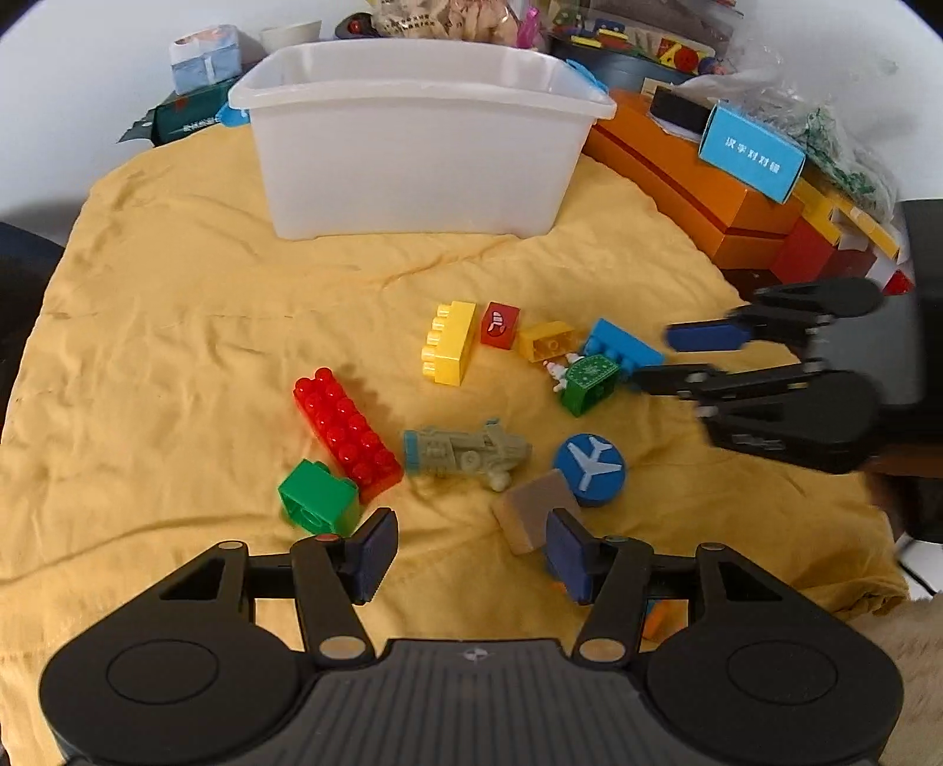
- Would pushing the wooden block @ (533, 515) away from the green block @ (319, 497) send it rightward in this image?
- yes
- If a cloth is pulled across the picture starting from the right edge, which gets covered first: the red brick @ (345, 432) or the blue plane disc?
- the blue plane disc
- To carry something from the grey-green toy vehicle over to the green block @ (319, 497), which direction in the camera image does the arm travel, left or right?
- left
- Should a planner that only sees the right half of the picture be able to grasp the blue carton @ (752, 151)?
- yes
